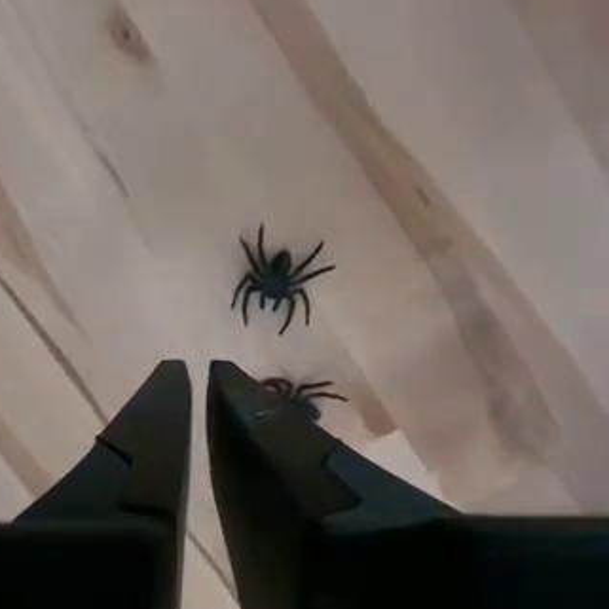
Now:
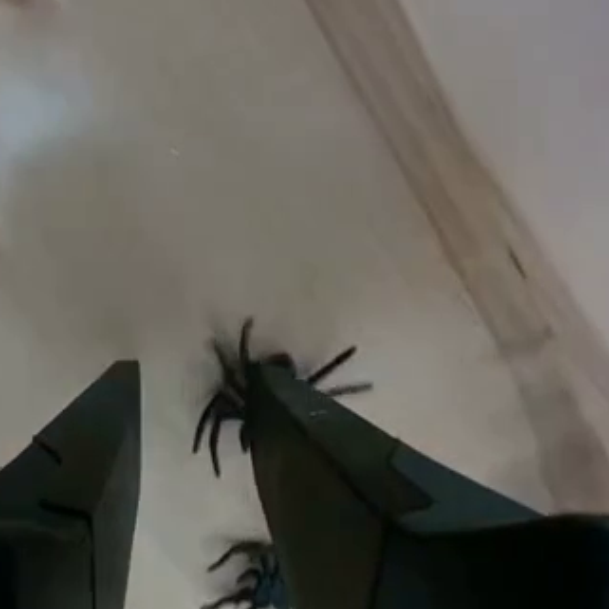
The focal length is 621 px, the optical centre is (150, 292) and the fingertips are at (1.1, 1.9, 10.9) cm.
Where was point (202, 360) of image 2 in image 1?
[235, 250]
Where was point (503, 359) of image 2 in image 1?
[422, 258]
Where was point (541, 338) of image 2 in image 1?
[445, 245]
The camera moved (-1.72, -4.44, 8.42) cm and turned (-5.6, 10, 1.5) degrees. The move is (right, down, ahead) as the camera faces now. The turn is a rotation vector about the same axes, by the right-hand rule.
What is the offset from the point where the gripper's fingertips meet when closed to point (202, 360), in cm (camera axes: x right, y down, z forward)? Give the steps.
Same point in image 1: (235, 250)
Lens distortion: small
Corrected for the turn = (235, 250) rotated by (5.6, -10, -1.5) degrees = (124, 188)
Disparity in y = 188 - 360 = -172 px
Pixels from centre = 188 - 292 = -104 px
Depth = (focal length · move down - pixels from centre · move ahead) / disparity = (621 · (-4.44) - (-104) · 8.42) / (-172) = (-2757.24 - (-875.68)) / (-172) = -1881.56 / (-172) = 10.9 cm
Right of the camera = (x - centre x) · depth / focal length = (202 - 150) · 10.9 / 621 = 0.9 cm
Down from the camera = (y - centre y) · depth / focal length = (360 - 292) · 10.9 / 621 = 1.2 cm
Offset = (right, down, depth) - fingertips = (0.9, 1.2, 10.9) - (1.1, 1.9, 10.9) = (-0.2, -0.7, 0.0) cm
Between the fingers? yes
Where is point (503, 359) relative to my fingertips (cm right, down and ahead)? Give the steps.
Same point in image 1: (422, 258)
Lens distortion: small
Corrected for the turn = (422, 258) rotated by (5.6, -10, -1.5) degrees = (301, 195)
Disparity in x = 301 - 503 = -202 px
Pixels from centre = 301 - 150 = 151 px
Depth = (focal length · move right - pixels from centre · move ahead) / disparity = (621 · (-1.72) - 151 · 8.42) / (-202) = (-1068.12 - 1271.42) / (-202) = -2339.54 / (-202) = 11.6 cm
Right of the camera = (x - centre x) · depth / focal length = (503 - 150) · 11.6 / 621 = 6.6 cm
Down from the camera = (y - centre y) · depth / focal length = (359 - 292) · 11.6 / 621 = 1.3 cm
Offset = (right, down, depth) - fingertips = (6.6, 1.3, 11.6) - (1.1, 1.9, 10.9) = (5.5, -0.6, 0.7) cm
Between the fingers? no
